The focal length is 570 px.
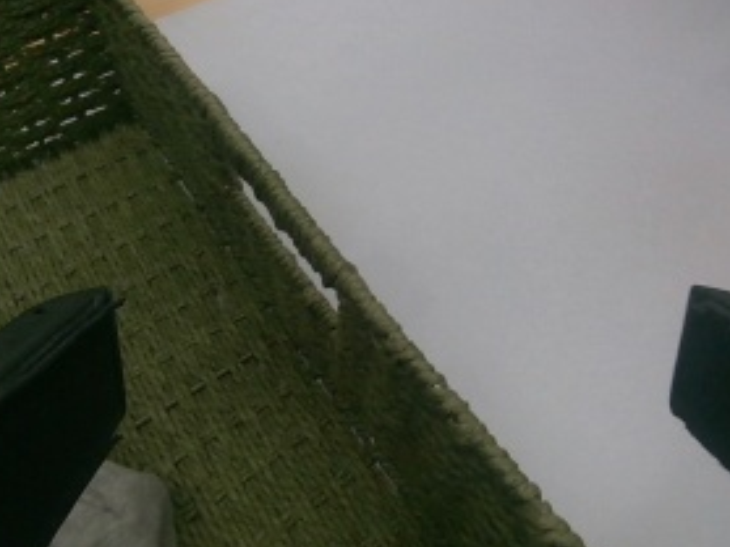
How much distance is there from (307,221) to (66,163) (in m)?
0.23

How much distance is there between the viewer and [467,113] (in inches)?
14.74

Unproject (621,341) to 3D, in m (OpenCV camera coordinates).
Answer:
(0.130, 0.035, 0.293)

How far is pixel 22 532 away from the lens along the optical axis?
0.07 metres

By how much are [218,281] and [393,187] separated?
4.67 inches

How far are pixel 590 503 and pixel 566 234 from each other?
0.14 meters

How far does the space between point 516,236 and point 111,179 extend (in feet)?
0.77

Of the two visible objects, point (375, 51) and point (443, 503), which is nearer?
point (443, 503)

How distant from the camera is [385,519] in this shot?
23.3cm

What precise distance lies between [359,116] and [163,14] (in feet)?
0.66

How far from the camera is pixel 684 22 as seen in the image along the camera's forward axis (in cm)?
43.6

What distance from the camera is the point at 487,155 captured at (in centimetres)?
35.6

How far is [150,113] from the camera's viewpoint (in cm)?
29.8

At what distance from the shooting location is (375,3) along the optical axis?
43.2cm

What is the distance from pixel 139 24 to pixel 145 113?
3.95 inches

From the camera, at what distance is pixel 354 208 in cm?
33.0

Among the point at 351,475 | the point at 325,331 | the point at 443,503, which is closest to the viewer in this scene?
the point at 443,503

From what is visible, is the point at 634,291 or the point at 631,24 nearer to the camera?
the point at 634,291

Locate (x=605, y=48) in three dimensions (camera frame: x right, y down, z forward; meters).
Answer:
(0.175, -0.164, 0.415)

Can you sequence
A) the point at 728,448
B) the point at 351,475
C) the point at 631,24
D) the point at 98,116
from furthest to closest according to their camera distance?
the point at 631,24 → the point at 98,116 → the point at 351,475 → the point at 728,448

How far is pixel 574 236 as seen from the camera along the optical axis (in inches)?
12.83

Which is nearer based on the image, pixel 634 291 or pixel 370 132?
pixel 634 291

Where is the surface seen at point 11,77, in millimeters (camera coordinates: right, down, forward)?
(-187, -104, 292)
